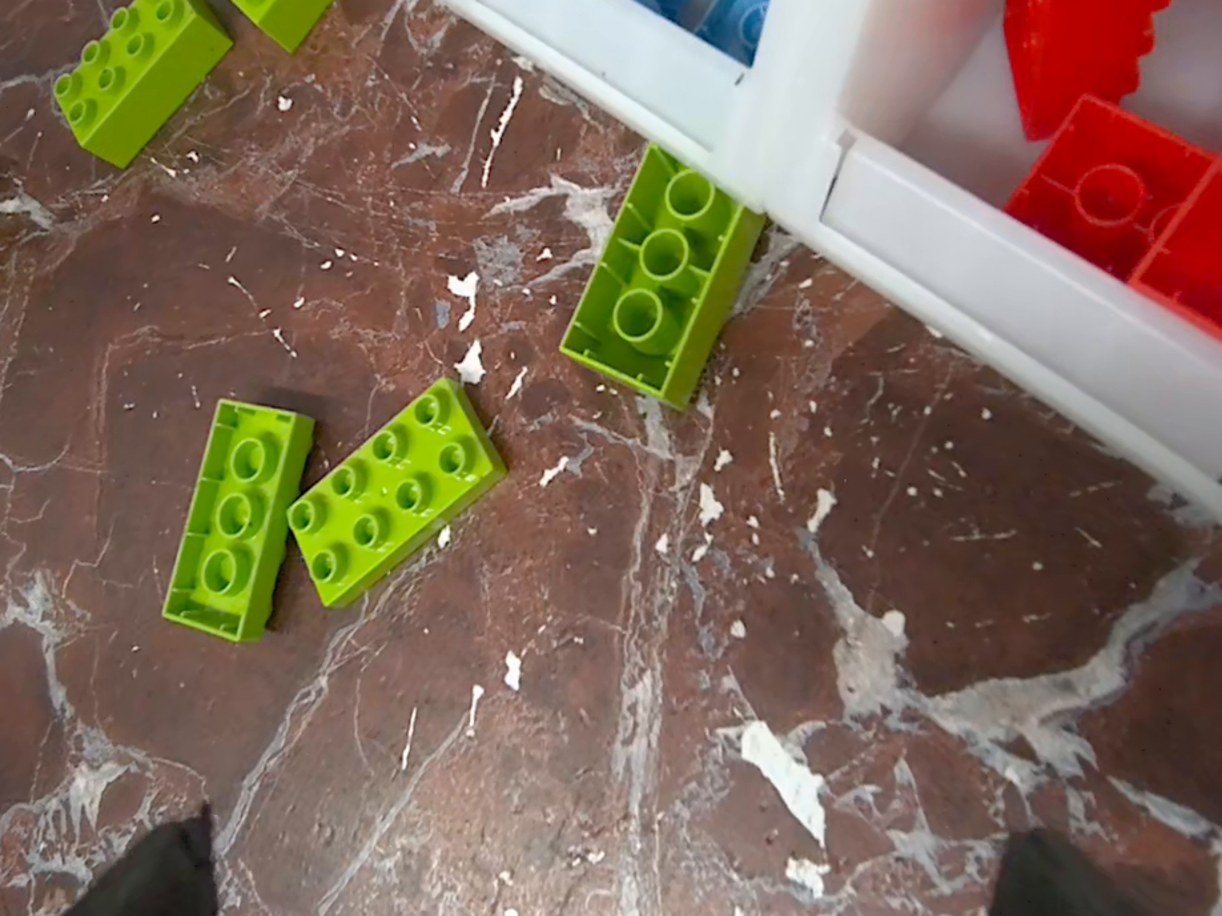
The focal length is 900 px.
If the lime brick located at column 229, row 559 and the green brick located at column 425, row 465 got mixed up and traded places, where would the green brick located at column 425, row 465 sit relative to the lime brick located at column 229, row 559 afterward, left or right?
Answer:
left
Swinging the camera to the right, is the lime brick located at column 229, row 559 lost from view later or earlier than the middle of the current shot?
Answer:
earlier
